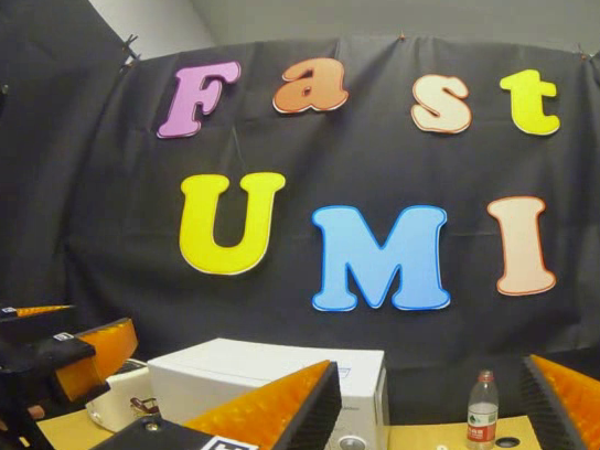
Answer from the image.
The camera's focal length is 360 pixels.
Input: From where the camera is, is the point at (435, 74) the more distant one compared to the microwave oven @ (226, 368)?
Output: yes
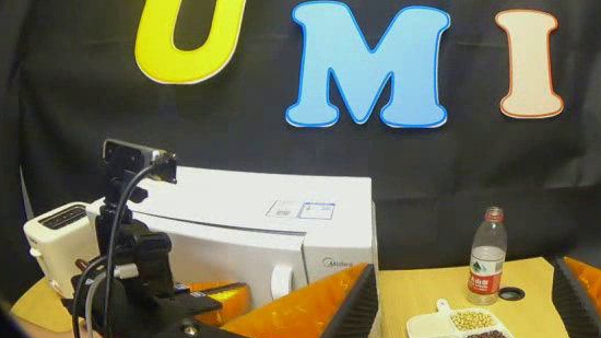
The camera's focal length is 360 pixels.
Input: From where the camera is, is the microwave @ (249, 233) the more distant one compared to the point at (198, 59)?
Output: no
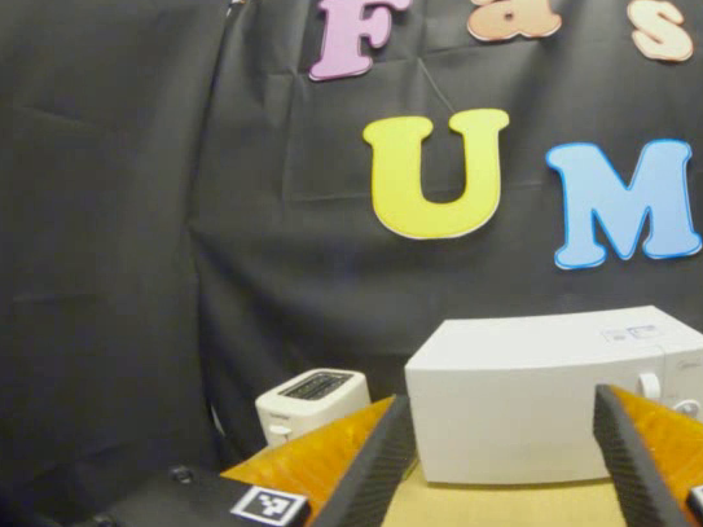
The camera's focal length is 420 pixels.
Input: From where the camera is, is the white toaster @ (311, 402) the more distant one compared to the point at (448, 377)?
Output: yes
